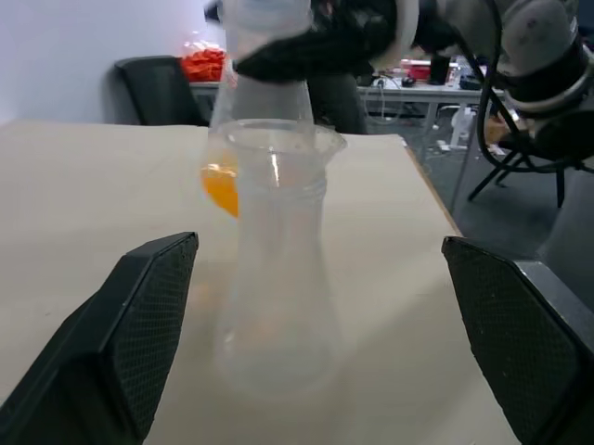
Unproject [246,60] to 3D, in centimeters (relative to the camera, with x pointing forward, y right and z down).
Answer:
(21.7, -3.0, -9.8)

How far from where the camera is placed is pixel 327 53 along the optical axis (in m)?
0.212

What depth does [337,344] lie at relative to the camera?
231 mm

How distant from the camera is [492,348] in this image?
0.251 feet

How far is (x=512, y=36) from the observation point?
0.251 metres

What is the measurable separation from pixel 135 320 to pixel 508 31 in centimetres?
29.6

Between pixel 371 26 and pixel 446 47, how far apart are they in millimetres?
70

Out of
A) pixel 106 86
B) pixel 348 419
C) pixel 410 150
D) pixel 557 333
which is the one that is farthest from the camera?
pixel 106 86

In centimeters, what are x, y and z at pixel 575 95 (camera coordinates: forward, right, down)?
(27.6, 21.3, -9.9)

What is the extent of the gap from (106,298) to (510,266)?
0.251ft

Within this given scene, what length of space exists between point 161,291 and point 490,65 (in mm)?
271

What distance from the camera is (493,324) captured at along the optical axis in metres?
0.077

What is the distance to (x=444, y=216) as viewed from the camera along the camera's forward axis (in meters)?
0.398

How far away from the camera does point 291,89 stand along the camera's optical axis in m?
0.227

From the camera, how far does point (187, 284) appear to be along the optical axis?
9.2cm

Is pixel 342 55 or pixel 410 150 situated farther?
pixel 410 150

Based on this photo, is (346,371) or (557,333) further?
(346,371)

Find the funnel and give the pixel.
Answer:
[279,140]
